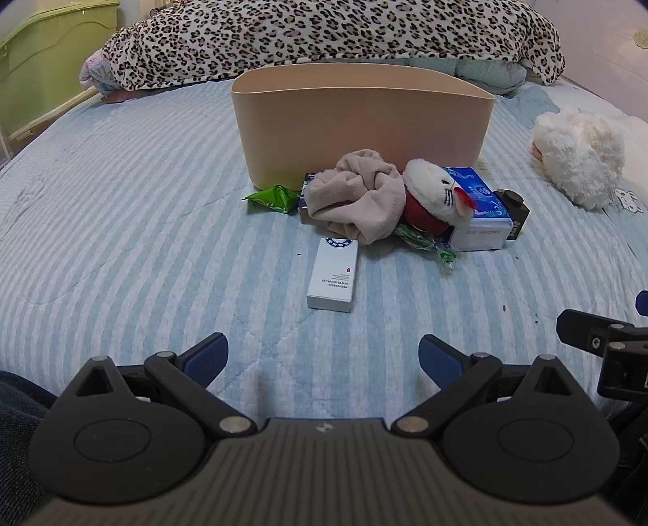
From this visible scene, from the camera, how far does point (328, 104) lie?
0.24m

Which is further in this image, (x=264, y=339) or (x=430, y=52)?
(x=430, y=52)

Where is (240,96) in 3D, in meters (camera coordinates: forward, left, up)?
(0.236, 0.076, 0.151)

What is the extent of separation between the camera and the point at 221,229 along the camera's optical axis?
0.28 m

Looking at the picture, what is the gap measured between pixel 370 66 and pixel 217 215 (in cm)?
32.1

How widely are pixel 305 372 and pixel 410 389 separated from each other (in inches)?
2.73

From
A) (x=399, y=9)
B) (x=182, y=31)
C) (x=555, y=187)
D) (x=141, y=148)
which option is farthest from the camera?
(x=182, y=31)

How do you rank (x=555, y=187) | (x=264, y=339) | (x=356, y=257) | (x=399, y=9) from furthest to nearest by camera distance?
(x=399, y=9)
(x=555, y=187)
(x=356, y=257)
(x=264, y=339)

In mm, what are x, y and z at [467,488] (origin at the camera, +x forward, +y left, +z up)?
(38, -26, -41)

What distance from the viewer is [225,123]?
470 millimetres

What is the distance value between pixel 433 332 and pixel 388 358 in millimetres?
40

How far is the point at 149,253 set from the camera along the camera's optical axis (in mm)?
258

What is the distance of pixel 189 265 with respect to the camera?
0.810ft

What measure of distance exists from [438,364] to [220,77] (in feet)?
2.85

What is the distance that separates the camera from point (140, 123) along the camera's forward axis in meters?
0.51

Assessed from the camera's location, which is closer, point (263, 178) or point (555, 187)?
point (263, 178)

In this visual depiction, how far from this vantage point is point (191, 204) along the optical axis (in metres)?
0.31

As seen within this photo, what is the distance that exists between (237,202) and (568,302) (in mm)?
353

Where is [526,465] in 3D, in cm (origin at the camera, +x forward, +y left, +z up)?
(3.9, -3.9, -4.0)

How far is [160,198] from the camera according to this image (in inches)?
12.56

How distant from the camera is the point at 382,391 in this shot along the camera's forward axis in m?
0.18

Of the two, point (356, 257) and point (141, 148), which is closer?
point (356, 257)

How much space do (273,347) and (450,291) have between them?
0.14 meters
